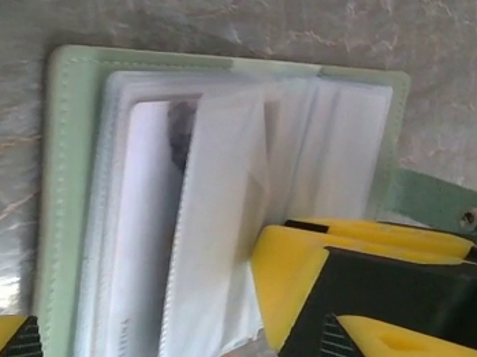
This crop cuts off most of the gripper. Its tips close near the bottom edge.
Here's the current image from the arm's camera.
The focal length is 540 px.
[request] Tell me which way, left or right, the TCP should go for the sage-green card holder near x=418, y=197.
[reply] right
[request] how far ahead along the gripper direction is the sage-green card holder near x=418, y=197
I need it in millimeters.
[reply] 135
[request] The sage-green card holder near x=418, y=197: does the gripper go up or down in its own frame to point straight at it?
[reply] down
